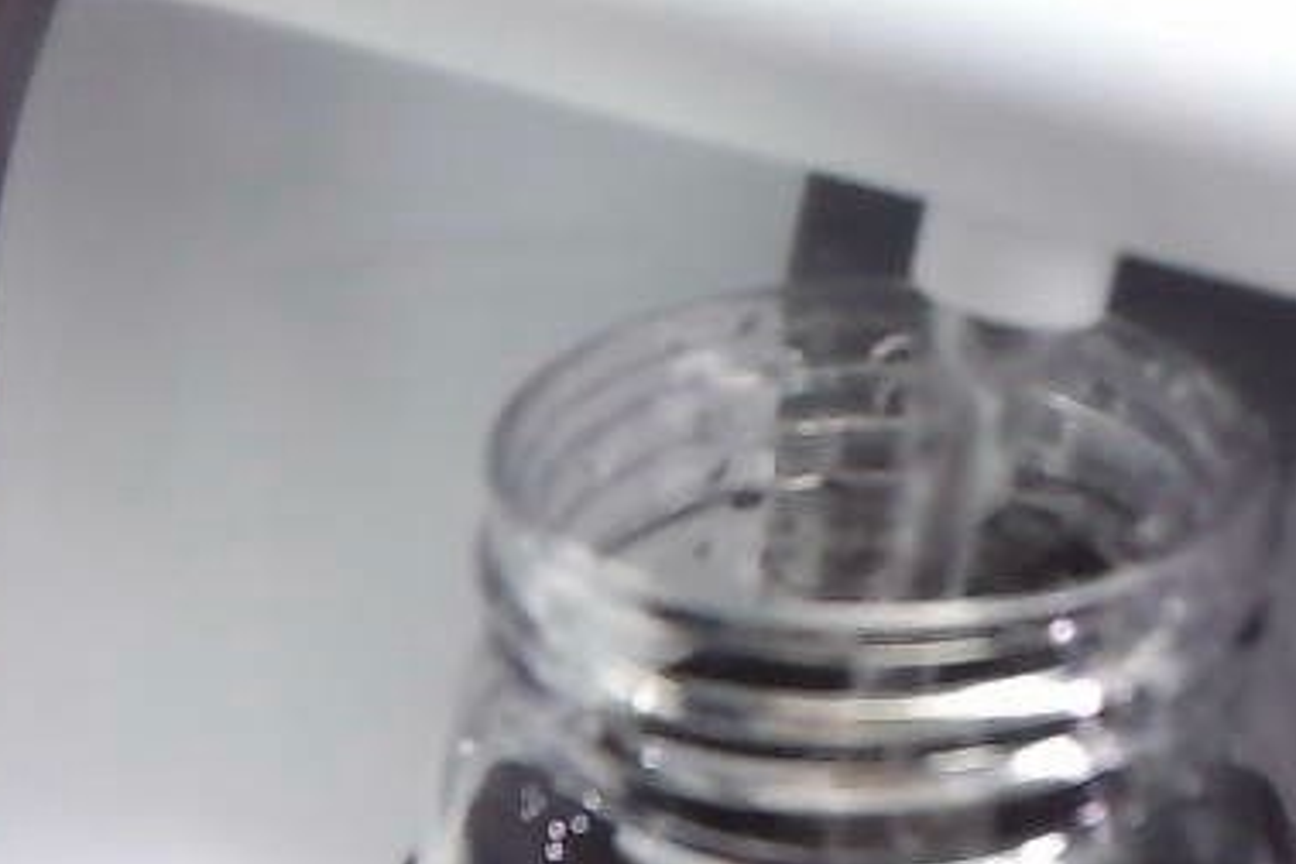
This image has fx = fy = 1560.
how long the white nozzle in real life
1.1 centimetres
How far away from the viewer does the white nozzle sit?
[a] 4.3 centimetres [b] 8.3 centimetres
b
